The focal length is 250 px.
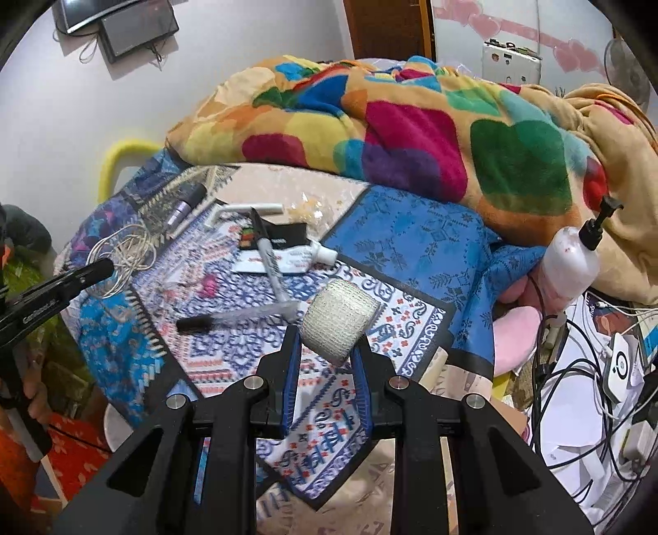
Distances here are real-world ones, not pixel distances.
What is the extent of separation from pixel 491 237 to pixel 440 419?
270 millimetres

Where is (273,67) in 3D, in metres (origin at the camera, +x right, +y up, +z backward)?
(-0.139, 0.593, -0.544)

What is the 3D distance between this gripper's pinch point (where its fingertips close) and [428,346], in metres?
0.083

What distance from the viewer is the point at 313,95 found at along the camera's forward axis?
1.330ft

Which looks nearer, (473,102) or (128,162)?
(473,102)

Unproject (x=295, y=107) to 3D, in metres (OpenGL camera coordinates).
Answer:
(-0.052, 0.339, -0.438)

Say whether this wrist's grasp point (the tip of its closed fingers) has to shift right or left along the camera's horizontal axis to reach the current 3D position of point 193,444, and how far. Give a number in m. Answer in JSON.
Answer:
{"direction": "left", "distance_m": 0.038}

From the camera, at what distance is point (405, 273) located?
0.202 meters

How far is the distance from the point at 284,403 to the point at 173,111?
1.524m

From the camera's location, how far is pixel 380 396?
7.0 cm

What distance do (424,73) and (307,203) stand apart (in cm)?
66.5

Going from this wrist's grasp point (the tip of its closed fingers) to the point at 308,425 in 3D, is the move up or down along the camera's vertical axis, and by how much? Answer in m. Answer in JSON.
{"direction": "down", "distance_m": 0.066}

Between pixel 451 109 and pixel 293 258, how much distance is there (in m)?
0.294

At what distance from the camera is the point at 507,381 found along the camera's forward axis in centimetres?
20.6

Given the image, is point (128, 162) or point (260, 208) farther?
point (128, 162)

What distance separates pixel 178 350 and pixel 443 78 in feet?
1.822

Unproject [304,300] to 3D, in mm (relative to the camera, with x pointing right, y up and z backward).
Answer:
(-14, -23, -207)

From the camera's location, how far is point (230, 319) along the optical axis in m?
0.205

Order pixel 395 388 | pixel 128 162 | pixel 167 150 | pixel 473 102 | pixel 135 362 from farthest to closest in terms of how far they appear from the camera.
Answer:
pixel 128 162 → pixel 167 150 → pixel 473 102 → pixel 135 362 → pixel 395 388

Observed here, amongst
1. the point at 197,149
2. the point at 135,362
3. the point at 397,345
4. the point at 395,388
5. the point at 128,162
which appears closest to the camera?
the point at 395,388

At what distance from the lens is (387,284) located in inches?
7.85

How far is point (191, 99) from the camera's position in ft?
3.439

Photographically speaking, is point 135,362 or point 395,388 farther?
point 135,362

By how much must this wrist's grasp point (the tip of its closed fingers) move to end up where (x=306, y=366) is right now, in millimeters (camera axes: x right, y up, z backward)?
(-12, -31, -46)

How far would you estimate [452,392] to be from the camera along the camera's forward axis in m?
0.162

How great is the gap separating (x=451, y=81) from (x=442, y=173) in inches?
9.08

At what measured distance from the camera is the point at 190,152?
50.3 centimetres
